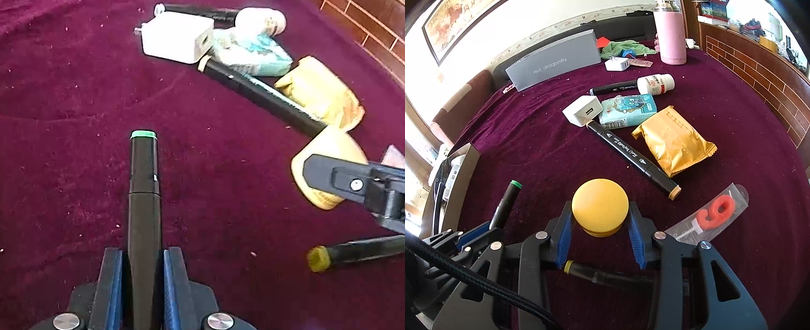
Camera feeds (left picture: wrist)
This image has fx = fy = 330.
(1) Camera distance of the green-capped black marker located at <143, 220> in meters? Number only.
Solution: 0.119
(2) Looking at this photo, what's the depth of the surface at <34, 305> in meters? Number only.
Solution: 0.113
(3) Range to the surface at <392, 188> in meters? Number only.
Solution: 0.104
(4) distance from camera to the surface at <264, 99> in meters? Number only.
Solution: 0.246
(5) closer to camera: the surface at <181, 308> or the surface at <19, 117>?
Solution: surface at <181, 308>
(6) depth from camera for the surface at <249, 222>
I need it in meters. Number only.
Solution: 0.178
